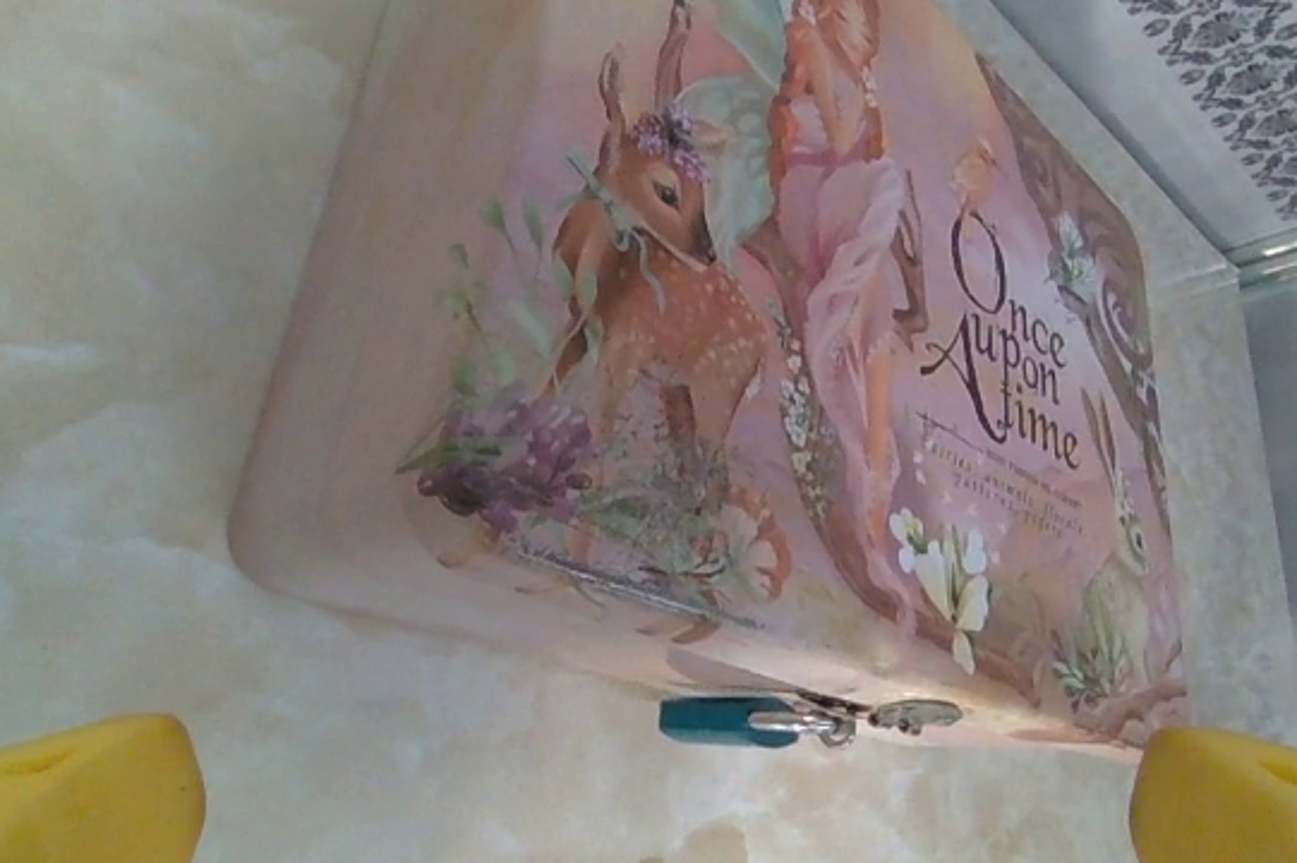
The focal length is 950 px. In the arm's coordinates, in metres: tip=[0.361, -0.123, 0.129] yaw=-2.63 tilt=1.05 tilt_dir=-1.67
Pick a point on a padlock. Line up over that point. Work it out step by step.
Padlock: pixel (734, 720)
Where the gripper would land: (218, 759)
Gap right in the image: about 0.099 m
Gap up in the image: about 0.010 m
Image right, in the arm's axes = (cos(yaw), sin(yaw)) = (cos(-2.63), sin(-2.63)) = (-0.872, -0.490)
Image up, in the arm's axes = (-sin(yaw), cos(yaw)) = (0.490, -0.872)
Move = gap right * image right + gap up * image up = 0.099 * (-0.872, -0.490) + 0.010 * (0.490, -0.872) = (-0.081, -0.057) m
Target = tip + move = (0.361, -0.123) + (-0.081, -0.057) = (0.280, -0.180) m
Distance to move = sqrt((-0.081)^2 + (-0.057)^2) = 0.099 m
Lined up to begin with (within 0.02 m)? 0.099 >= 0.02, so no
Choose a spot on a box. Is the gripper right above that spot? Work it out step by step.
Box: pixel (698, 276)
Where the gripper would land: (218, 759)
Gap right in the image: about 0.034 m
Gap up in the image: about 0.079 m
Image right, in the arm's axes = (cos(yaw), sin(yaw)) = (cos(-2.63), sin(-2.63)) = (-0.872, -0.490)
Image up, in the arm's axes = (-sin(yaw), cos(yaw)) = (0.490, -0.872)
Move = gap right * image right + gap up * image up = 0.034 * (-0.872, -0.490) + 0.079 * (0.490, -0.872) = (0.009, -0.086) m
Target = tip + move = (0.361, -0.123) + (0.009, -0.086) = (0.370, -0.209) m
Distance to move = sqrt(0.009^2 + (-0.086)^2) = 0.086 m
Lined up (within 0.02 m)? 0.086 >= 0.02, so no
